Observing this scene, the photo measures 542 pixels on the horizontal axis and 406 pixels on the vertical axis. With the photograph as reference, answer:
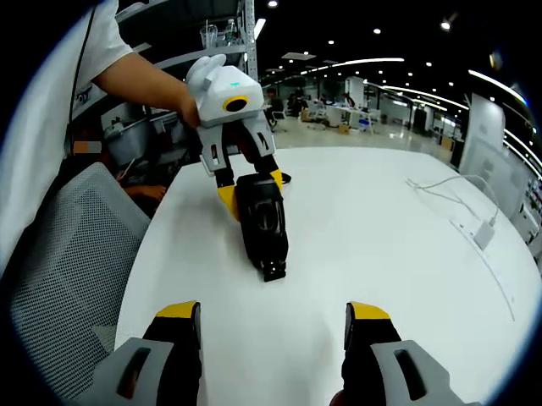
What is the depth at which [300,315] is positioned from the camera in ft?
0.473

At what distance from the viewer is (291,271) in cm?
18.4

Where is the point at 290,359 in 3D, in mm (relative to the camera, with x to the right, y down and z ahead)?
(14, 119, 111)

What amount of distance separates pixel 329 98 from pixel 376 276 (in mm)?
5717

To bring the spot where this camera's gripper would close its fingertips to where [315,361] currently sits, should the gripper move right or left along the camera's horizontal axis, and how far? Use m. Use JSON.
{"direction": "right", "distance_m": 0.031}

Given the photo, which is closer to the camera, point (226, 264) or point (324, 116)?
point (226, 264)

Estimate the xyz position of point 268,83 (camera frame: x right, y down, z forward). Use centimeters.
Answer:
(-13.6, -388.5, 426.4)

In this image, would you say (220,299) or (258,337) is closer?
(258,337)

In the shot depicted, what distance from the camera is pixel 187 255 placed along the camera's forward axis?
0.677ft

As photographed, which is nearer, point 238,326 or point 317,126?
point 238,326

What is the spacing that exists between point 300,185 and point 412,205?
0.758ft

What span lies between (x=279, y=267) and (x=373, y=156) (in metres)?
0.489

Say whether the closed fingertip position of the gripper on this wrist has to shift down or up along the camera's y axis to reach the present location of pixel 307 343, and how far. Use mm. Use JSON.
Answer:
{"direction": "down", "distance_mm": 48}

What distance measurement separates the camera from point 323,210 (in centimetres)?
26.5

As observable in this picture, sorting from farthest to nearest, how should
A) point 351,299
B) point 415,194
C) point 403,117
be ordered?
1. point 403,117
2. point 415,194
3. point 351,299

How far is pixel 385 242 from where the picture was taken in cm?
20.9

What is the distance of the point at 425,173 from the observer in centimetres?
40.5

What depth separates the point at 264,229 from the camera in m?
0.175

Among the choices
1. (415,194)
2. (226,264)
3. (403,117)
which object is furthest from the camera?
(403,117)

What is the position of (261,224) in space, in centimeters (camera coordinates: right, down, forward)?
(-1.2, 1.0, 17.4)

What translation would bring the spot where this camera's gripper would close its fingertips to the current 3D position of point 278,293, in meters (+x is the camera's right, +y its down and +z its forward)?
(0.001, 0.016, 0.038)

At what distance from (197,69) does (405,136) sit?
5.389 meters

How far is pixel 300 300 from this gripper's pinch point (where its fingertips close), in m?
0.043

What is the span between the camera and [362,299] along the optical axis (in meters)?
0.151

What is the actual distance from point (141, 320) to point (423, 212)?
46.6 centimetres

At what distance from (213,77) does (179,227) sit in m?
0.216

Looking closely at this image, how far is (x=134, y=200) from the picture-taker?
2.436 feet
